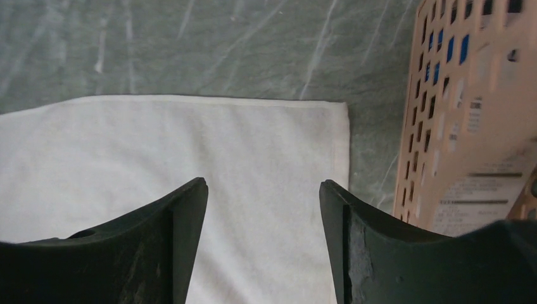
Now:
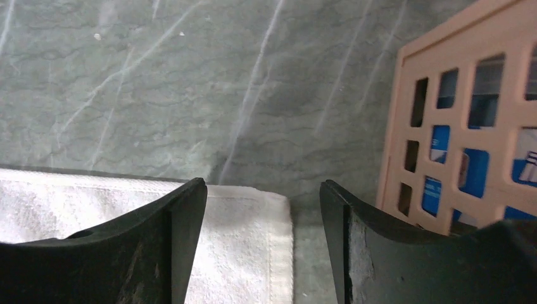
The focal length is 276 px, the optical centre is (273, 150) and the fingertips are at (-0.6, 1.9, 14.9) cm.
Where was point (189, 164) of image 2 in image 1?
[281, 88]
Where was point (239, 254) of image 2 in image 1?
[314, 143]
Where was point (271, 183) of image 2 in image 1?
[333, 98]
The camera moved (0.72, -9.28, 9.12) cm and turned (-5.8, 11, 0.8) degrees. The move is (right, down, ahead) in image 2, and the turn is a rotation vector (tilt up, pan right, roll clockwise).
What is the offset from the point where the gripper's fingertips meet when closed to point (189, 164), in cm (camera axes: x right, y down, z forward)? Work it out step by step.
Same point in image 1: (281, 88)
Lens distortion: small
With the camera's turn undone = (281, 88) rotated by (5.8, -11, -0.8) degrees = (226, 57)
Disparity in y = 57 − 164 = -107 px
Pixels from centre = 57 − 150 = -93 px
Depth = (focal length × move down − pixels from centre × move ahead) / disparity = (276 × (-9.28) − (-93) × 9.12) / (-107) = (-2561.28 − (-848.16)) / (-107) = -1713.12 / (-107) = 16.0 cm
Right of the camera = (x − centre x) × depth / focal length = (189 − 273) × 16.0 / 276 = -4.9 cm
Down from the camera = (y − centre y) × depth / focal length = (164 − 150) × 16.0 / 276 = 0.8 cm
Offset = (right, down, depth) − fingertips = (-4.9, 0.8, 16.0) − (-0.6, 1.9, 14.9) = (-4.3, -1.1, 1.1) cm
If I closed now, would that point be between the fingertips? no
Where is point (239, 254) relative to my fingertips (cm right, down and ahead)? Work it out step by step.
Same point in image 1: (314, 143)
Lens distortion: small
With the camera's turn undone = (314, 143) rotated by (5.8, -11, -0.8) degrees = (260, 115)
Disparity in y = 115 − 254 = -139 px
Pixels from centre = 115 − 150 = -35 px
Depth = (focal length × move down − pixels from centre × move ahead) / disparity = (276 × (-9.28) − (-35) × 9.12) / (-139) = (-2561.28 − (-319.2)) / (-139) = -2242.08 / (-139) = 16.1 cm
Right of the camera = (x − centre x) × depth / focal length = (239 − 273) × 16.1 / 276 = -2.0 cm
Down from the camera = (y − centre y) × depth / focal length = (254 − 150) × 16.1 / 276 = 6.1 cm
Offset = (right, down, depth) − fingertips = (-2.0, 6.1, 16.1) − (-0.6, 1.9, 14.9) = (-1.4, 4.2, 1.2) cm
If I closed now, would that point be between the fingertips? no
